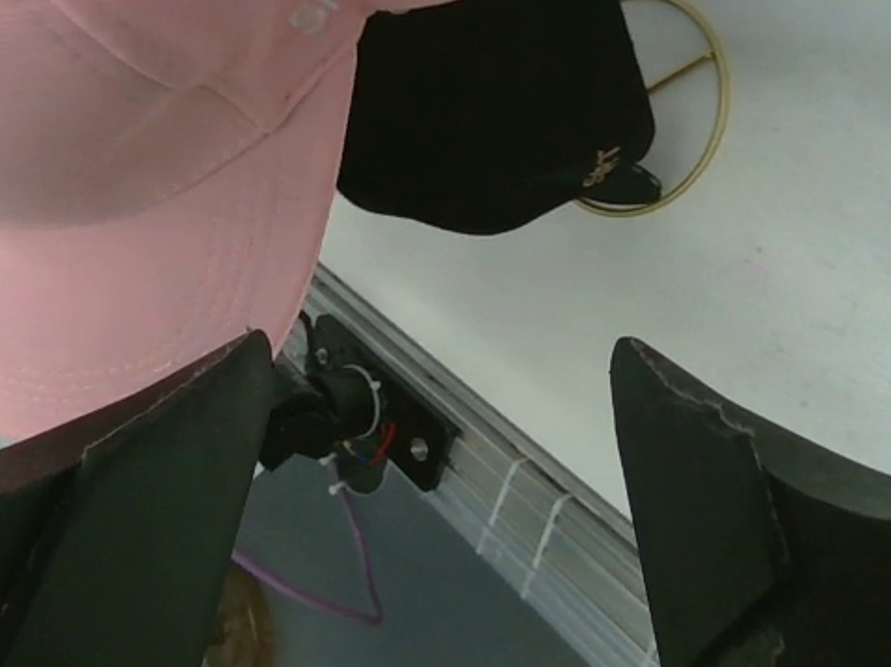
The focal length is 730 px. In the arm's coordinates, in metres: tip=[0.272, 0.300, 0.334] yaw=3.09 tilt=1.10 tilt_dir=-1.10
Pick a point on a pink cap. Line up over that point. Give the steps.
Pink cap: at (125, 0)
Where the gripper would land: (881, 303)
Gap right in the image ~ -0.015 m
Gap up in the image ~ 0.060 m
Image right, in the arm's axes = (cos(yaw), sin(yaw)) = (cos(3.09), sin(3.09)) = (-0.999, 0.052)
Image up, in the arm's axes = (-sin(yaw), cos(yaw)) = (-0.052, -0.999)
Move = gap right * image right + gap up * image up = -0.015 * (-0.999, 0.052) + 0.060 * (-0.052, -0.999) = (0.012, -0.061) m
Goal = tip + move = (0.272, 0.300) + (0.012, -0.061) = (0.284, 0.239) m
Length of the move = sqrt(0.012**2 + (-0.061)**2) = 0.062 m
Lined up to begin with (within 0.02 m)? 0.062 >= 0.02, so no
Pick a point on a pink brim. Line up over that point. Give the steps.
Pink brim: at (51, 324)
Where the gripper would land: (881, 303)
Gap right in the image ~ -0.109 m
Gap up in the image ~ 0.000 m
Image right, in the arm's axes = (cos(yaw), sin(yaw)) = (cos(3.09), sin(3.09)) = (-0.999, 0.052)
Image up, in the arm's axes = (-sin(yaw), cos(yaw)) = (-0.052, -0.999)
Move = gap right * image right + gap up * image up = -0.109 * (-0.999, 0.052) + 0.000 * (-0.052, -0.999) = (0.109, -0.006) m
Goal = tip + move = (0.272, 0.300) + (0.109, -0.006) = (0.381, 0.294) m
Length of the move = sqrt(0.109**2 + (-0.006)**2) = 0.109 m
Lined up to begin with (within 0.02 m)? 0.109 >= 0.02, so no
